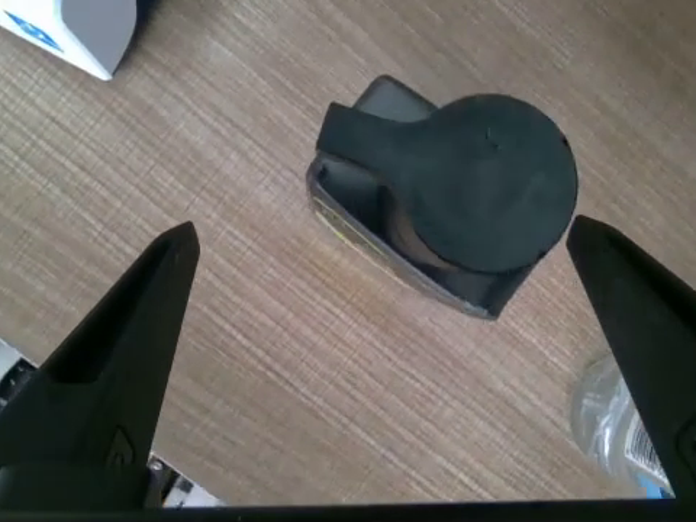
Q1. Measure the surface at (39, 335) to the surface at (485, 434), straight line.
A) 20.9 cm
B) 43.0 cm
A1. A

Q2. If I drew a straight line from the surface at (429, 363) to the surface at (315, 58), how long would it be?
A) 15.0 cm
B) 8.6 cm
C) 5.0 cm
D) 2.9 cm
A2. A

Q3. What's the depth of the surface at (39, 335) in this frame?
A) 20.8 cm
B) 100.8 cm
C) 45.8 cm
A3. A

